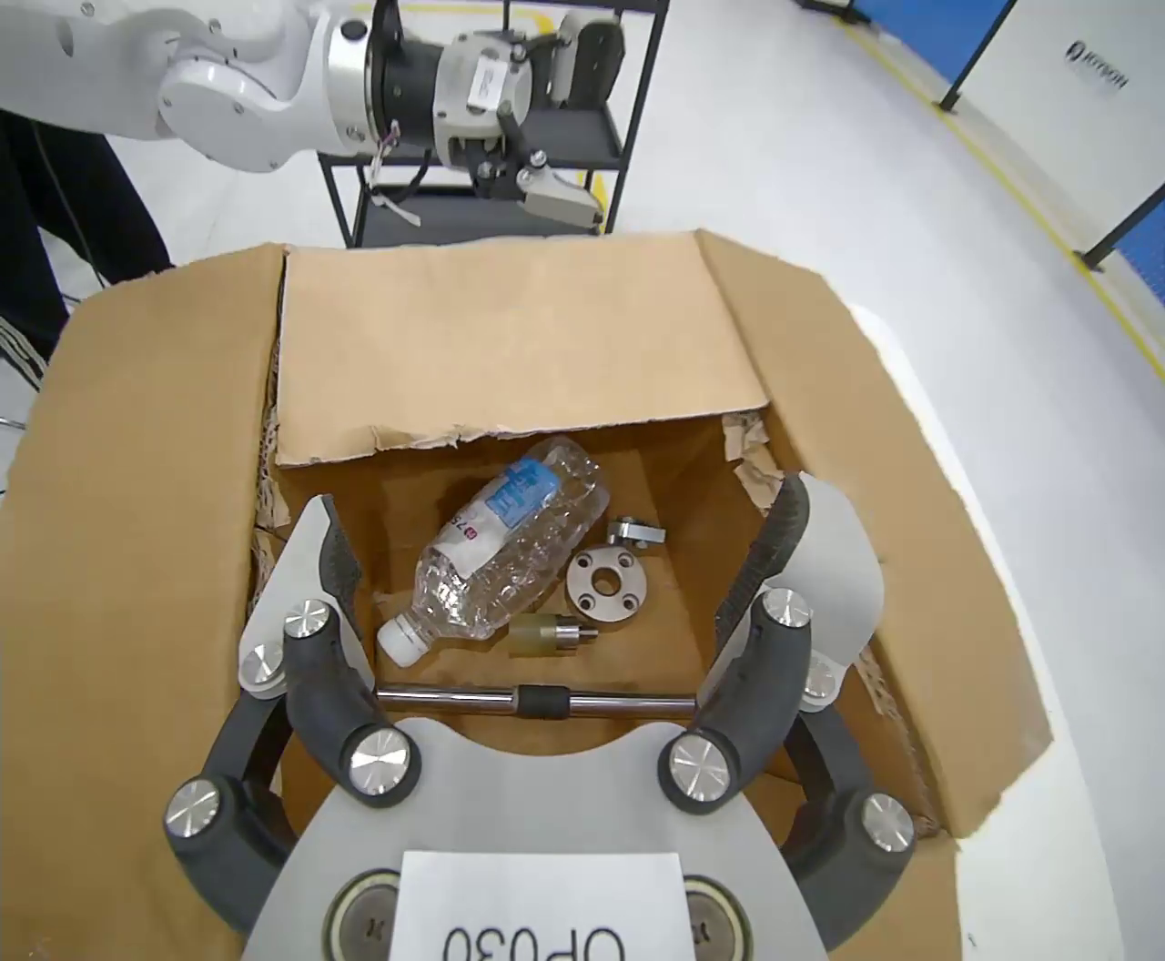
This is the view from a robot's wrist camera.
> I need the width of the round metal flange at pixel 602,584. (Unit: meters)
0.059 m
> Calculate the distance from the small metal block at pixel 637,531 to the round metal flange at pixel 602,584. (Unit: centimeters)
4.6 cm
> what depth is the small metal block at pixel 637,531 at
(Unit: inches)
12.8 in
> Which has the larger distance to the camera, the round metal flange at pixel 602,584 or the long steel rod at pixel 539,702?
The round metal flange
